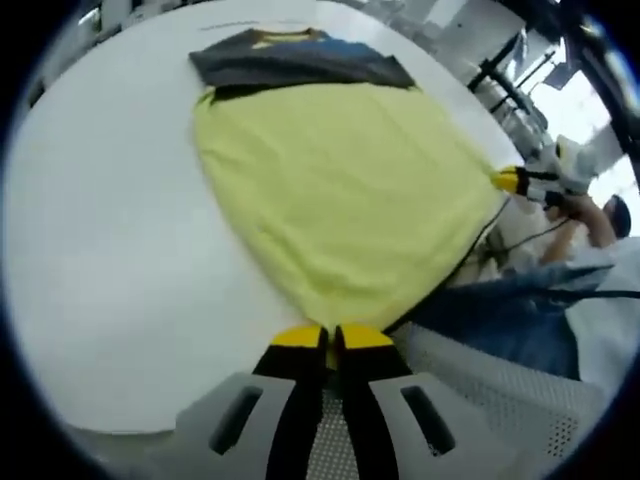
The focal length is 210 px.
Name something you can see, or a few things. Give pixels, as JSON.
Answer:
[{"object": "white table", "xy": [111, 230]}]

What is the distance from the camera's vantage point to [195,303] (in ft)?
0.337

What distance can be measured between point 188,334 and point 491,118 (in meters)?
0.786

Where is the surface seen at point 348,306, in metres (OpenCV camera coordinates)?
(0.012, 0.045, 0.127)

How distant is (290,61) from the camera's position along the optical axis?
19.4 cm

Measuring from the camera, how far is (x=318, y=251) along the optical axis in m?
0.134

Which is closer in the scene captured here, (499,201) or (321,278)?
(321,278)

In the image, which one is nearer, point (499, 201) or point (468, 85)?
point (499, 201)

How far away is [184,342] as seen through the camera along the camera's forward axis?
9.2cm

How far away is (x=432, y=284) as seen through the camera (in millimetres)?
154

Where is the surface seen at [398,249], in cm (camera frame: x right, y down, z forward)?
(5.1, 1.1, 15.2)

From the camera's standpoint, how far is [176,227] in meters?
0.113

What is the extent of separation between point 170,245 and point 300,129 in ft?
0.451

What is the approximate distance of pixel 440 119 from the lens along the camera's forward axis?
265 millimetres

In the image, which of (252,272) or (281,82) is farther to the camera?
(281,82)

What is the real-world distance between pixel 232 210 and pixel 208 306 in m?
0.062

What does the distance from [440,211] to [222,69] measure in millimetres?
281

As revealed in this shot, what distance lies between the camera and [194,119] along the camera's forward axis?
0.140 metres
